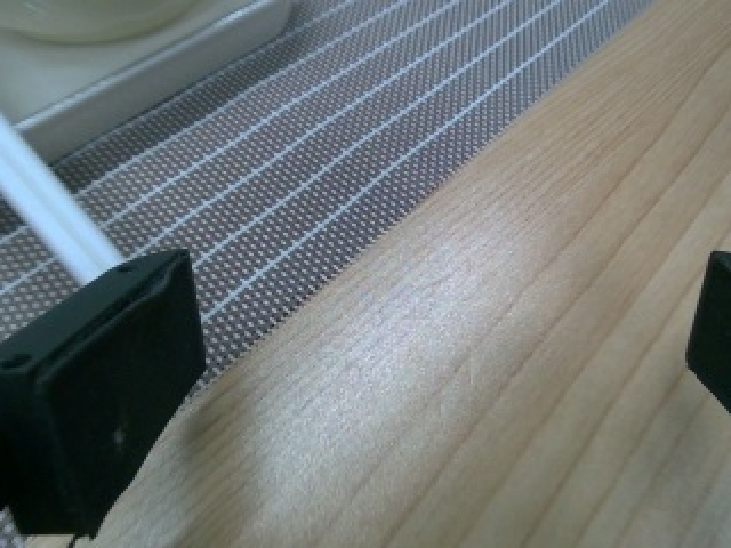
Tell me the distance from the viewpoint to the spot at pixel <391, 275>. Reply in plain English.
Looks like 0.120 m.
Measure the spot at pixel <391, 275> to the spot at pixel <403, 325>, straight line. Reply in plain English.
It comes to 0.014 m.
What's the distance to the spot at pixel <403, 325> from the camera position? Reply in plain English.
About 0.114 m from the camera.
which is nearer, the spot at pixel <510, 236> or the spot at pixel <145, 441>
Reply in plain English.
the spot at pixel <145, 441>
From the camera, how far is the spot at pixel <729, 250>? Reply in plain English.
Somewhere near 0.122 m.
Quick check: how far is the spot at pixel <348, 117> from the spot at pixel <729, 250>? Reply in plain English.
I get 0.111 m.
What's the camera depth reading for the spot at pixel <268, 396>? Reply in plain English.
Depth: 0.107 m.
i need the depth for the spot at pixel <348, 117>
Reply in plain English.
The spot at pixel <348, 117> sits about 0.146 m away.
